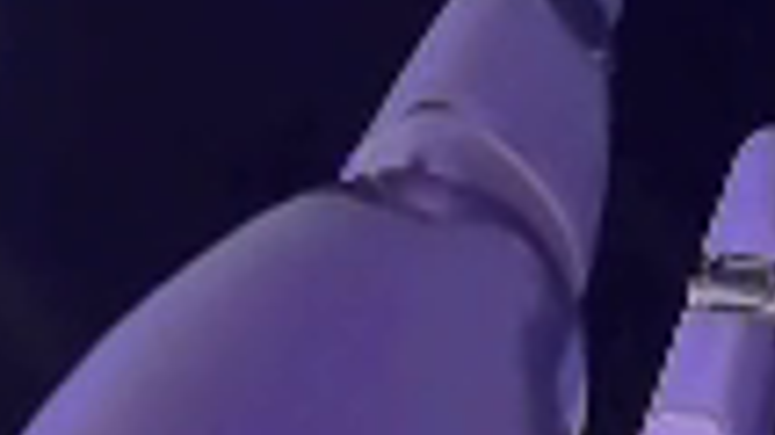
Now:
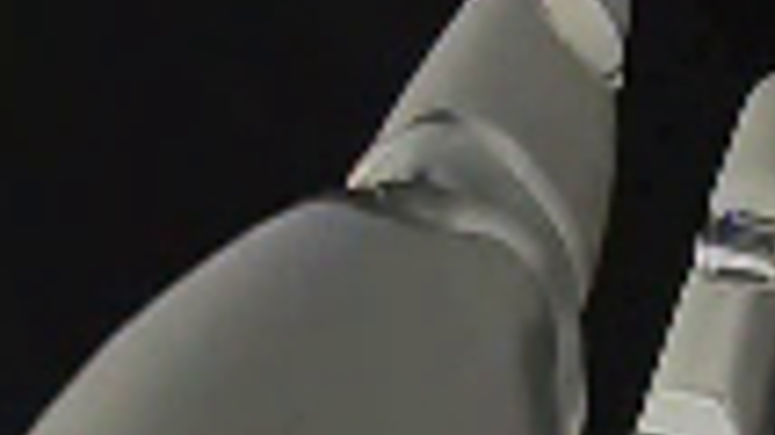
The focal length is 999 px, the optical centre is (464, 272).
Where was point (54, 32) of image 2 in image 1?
[209, 152]
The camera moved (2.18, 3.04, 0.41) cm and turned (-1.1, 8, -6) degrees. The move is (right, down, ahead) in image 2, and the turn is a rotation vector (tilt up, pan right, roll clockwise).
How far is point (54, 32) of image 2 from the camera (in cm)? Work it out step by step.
Same point in image 1: (209, 152)
Lens distortion: too large to triangulate
Estimated depth ≈ 68.2 cm
